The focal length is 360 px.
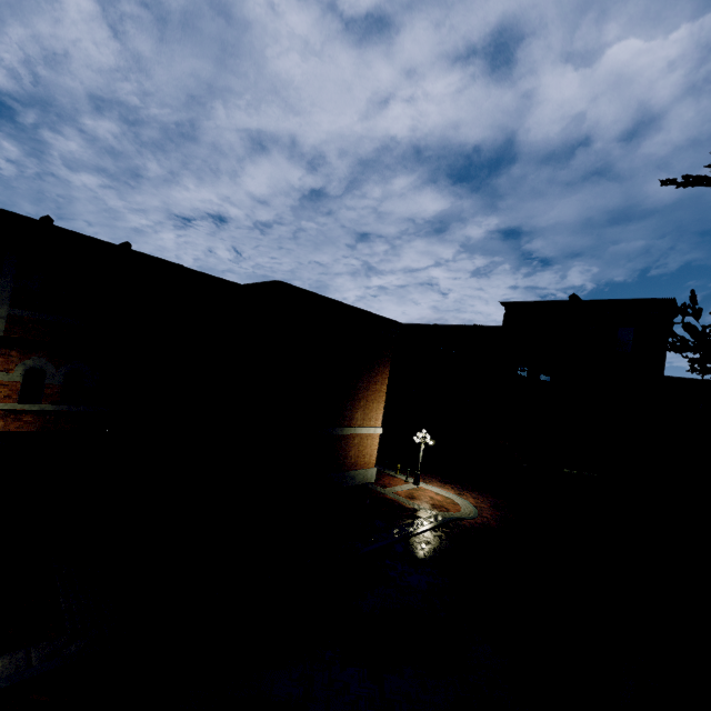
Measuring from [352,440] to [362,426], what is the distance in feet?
3.65

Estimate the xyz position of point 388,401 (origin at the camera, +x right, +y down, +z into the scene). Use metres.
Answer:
(3.76, 5.29, 40.78)

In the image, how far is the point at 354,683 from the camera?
26.2 ft

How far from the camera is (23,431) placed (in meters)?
10.9

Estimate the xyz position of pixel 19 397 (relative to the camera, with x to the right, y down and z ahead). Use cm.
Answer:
(-1030, 128, 1090)

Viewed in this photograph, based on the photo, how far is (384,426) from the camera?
138 feet

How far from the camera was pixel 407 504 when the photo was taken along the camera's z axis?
64.4ft

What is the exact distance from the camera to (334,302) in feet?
62.8

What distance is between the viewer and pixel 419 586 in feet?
40.1

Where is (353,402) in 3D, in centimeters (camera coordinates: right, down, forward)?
(-10, 281, 2117)

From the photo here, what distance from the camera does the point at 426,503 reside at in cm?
2025

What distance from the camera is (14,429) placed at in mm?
10773

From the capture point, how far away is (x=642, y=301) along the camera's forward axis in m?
25.0

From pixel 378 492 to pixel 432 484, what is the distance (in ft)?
18.5
